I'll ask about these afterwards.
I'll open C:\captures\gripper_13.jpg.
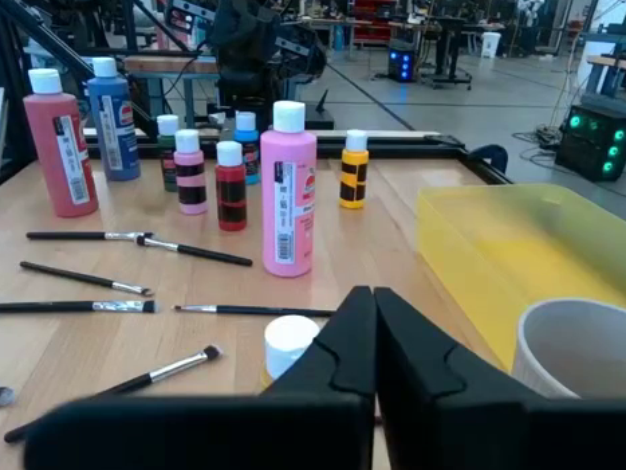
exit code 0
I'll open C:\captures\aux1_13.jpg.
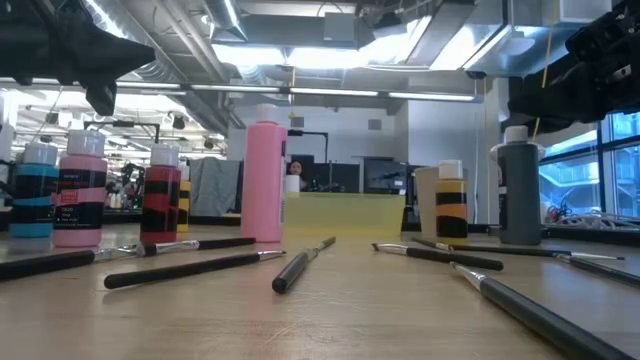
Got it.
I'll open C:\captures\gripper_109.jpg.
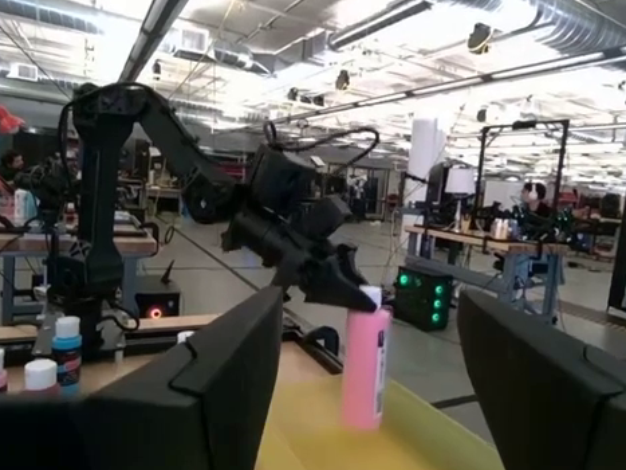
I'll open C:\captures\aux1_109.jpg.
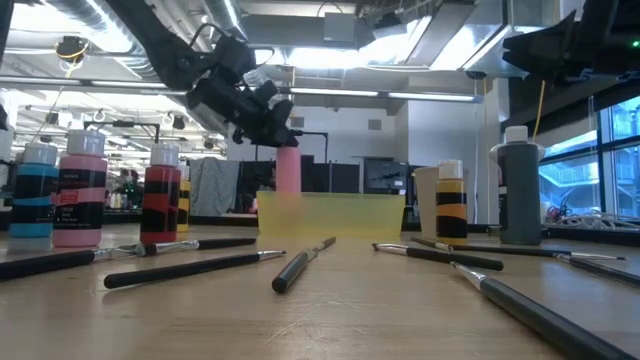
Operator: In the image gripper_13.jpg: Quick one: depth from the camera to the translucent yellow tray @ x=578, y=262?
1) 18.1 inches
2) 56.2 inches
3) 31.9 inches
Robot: 1
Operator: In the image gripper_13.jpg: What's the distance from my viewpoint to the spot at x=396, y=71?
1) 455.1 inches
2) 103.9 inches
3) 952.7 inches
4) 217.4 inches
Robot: 4
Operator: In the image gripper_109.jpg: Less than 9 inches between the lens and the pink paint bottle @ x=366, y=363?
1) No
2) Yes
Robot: 1
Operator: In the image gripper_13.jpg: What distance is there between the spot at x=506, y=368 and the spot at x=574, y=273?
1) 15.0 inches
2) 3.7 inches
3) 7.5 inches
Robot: 3
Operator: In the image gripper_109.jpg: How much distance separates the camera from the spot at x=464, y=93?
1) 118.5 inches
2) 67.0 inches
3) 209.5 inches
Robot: 3
